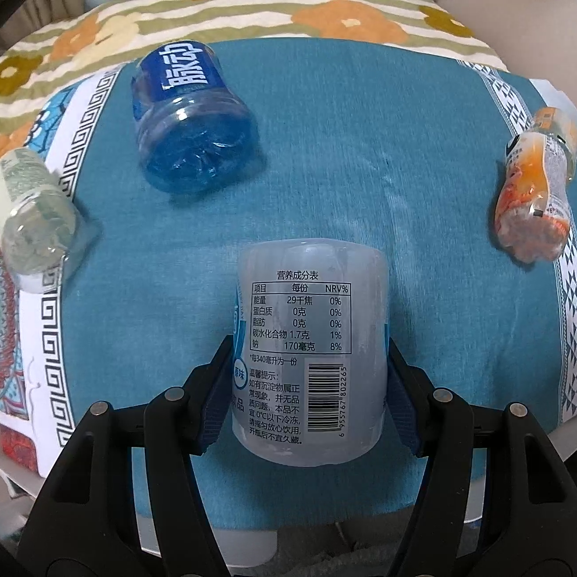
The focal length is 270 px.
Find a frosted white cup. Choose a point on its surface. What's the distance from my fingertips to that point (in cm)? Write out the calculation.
Where the fingertips would meet: pixel (309, 344), depth ≈ 13.1 cm
Frosted white cup: pixel (310, 339), depth ≈ 7.8 cm
Ahead = object depth − fingertip depth = 7.8 − 13.1 = -5.3 cm
Right of the fingertips ≈ 0.1 cm
Down from the fingertips ≈ -1.5 cm
Total distance = √(ahead² + right² + down²) = √((-5.3)² + 0.1² + (-1.5)²) = 5.5 cm
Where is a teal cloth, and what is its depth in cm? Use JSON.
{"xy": [382, 145], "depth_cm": 17.1}
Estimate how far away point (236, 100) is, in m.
0.112
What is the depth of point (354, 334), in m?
0.080
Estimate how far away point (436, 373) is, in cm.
14.5
